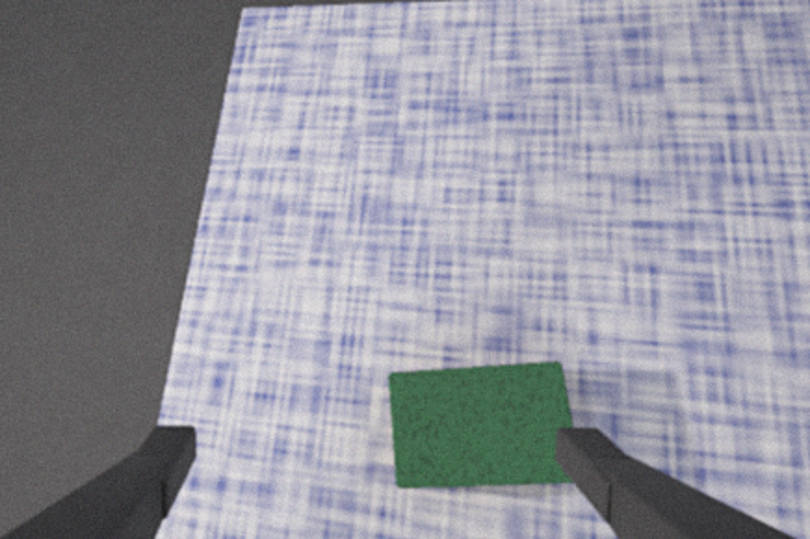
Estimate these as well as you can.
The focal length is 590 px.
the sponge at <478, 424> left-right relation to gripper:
right
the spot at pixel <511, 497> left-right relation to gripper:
right
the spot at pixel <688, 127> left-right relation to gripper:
right
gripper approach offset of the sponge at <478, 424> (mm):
172
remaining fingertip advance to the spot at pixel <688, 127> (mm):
262
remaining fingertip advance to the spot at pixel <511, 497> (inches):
7.4
